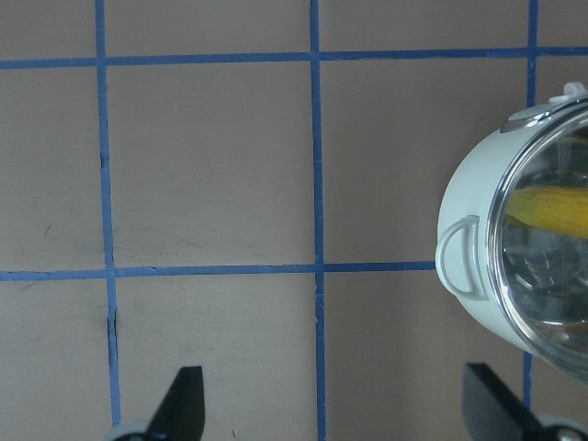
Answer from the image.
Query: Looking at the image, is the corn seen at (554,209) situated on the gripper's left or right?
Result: Right
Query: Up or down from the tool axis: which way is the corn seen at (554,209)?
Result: Up
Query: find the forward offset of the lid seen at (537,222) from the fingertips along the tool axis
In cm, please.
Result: 24.3 cm
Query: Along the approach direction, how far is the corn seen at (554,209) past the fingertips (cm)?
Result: 23.5 cm
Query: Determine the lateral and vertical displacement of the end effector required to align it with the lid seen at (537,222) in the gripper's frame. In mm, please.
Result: Right: 215 mm and up: 31 mm
